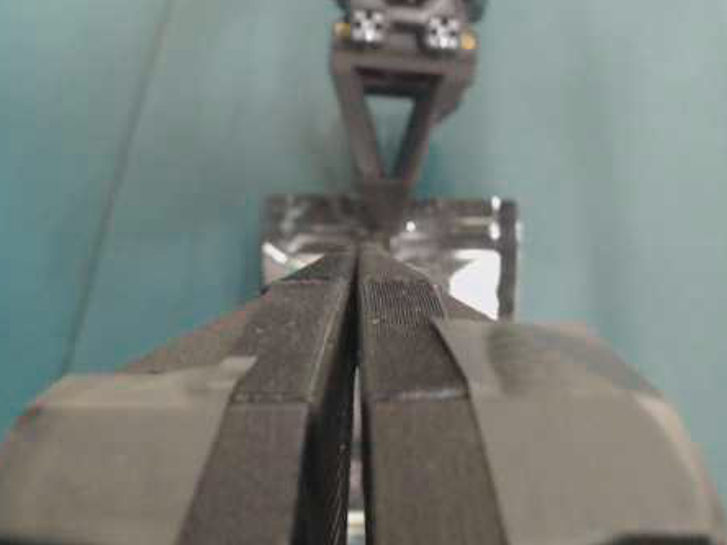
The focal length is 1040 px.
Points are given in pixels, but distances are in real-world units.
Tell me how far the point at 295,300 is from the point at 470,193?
0.39 metres

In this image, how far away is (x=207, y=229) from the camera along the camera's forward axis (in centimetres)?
48.7

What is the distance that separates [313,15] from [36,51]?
0.16 metres

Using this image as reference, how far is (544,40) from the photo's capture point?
585 millimetres

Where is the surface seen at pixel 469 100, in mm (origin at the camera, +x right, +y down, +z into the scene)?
(56, -91, 548)

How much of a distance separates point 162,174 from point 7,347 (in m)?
0.12

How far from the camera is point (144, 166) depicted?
51.8 cm

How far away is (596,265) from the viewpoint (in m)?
0.47

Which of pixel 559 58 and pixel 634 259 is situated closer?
pixel 634 259

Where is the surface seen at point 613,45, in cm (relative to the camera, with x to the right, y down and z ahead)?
(14.1, -12.8, 58.0)

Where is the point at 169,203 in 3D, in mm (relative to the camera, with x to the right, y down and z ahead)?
(-93, -33, 499)

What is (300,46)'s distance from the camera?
584mm

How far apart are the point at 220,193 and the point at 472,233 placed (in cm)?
13.0

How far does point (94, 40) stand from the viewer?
59.3 cm

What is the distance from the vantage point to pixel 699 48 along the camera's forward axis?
57.8cm

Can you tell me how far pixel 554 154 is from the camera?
0.52m

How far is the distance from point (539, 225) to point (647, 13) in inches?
7.56

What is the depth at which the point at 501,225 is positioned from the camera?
0.45 meters

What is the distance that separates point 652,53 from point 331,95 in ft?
0.60
